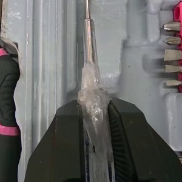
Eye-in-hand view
Looking at this photo, what's the depth of the spot at pixel (156, 69)?
about 13.1 cm
Would you say the spot at pixel (157, 115) sits under 7 cm away from the camera? True or false?
false
how far away is the spot at pixel (142, 141) from the camera in this shot
about 7.1 cm
From the camera, how far is the spot at pixel (108, 128)?
about 9.3 cm
Say how much deeper the spot at pixel (105, 34) sits than the spot at pixel (147, 177).
about 6.0 cm
So how far away from us is the spot at pixel (50, 137) in this picture?
about 7.5 cm
